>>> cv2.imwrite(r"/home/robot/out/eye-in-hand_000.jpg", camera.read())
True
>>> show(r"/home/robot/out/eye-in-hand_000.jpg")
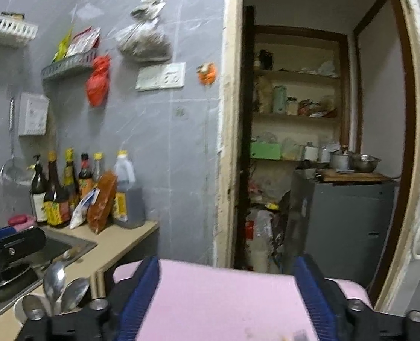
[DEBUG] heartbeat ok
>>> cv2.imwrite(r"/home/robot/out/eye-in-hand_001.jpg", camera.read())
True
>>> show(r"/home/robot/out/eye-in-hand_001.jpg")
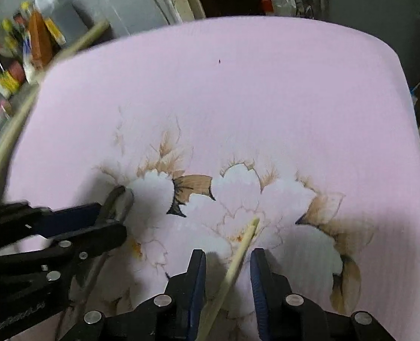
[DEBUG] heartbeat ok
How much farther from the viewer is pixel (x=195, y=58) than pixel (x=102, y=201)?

around 4 cm

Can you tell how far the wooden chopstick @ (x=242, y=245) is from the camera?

around 11 cm

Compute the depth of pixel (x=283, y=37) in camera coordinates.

around 17 cm

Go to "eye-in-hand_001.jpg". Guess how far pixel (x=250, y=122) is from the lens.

around 15 cm

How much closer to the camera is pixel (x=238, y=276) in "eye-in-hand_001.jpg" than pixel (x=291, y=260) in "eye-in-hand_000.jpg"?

121 cm

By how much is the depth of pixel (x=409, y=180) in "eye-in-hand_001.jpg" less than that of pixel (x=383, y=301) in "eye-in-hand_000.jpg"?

55 cm

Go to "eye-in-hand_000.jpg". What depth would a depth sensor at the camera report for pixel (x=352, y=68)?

around 156 cm

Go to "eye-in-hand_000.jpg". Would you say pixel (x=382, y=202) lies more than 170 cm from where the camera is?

no

